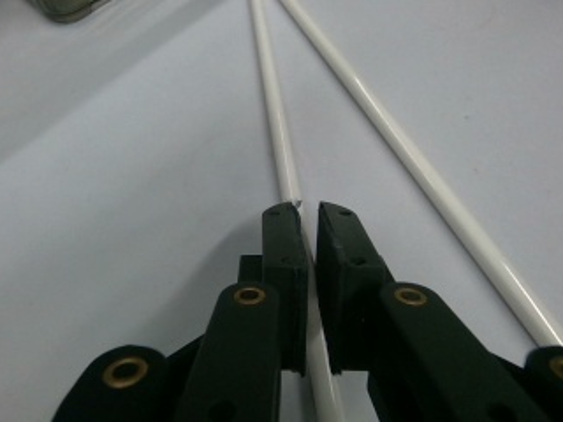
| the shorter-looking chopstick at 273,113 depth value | 13.4 cm. |
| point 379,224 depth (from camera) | 12.1 cm. |
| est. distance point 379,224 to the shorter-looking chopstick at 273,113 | 5.3 cm. |
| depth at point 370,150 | 13.1 cm. |
